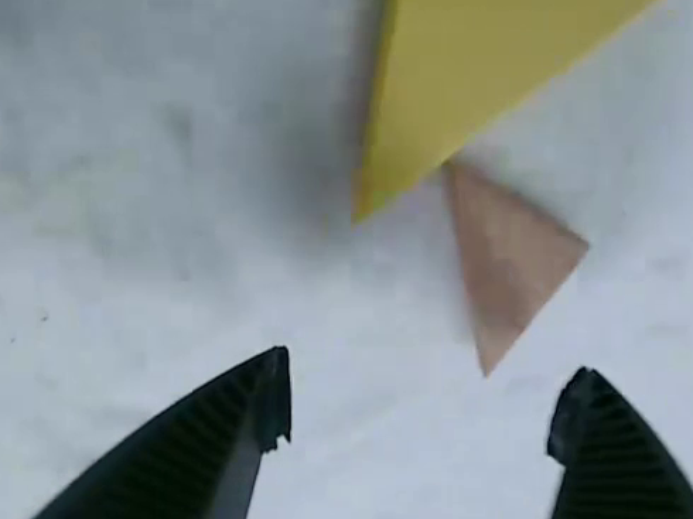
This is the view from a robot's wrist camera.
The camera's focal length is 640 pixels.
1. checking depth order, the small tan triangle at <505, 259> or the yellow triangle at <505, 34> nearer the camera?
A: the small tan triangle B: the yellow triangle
B
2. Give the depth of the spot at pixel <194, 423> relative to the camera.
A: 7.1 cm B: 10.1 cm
B
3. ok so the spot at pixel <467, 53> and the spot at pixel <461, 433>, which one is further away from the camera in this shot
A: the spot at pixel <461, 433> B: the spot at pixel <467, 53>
A
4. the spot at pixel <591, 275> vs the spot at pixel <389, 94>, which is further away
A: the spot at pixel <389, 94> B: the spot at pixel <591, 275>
B
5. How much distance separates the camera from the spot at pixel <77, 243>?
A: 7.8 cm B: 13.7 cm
B
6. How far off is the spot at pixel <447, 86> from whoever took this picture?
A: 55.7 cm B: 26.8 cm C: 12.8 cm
C
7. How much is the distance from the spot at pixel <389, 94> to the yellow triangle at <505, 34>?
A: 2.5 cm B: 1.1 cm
A
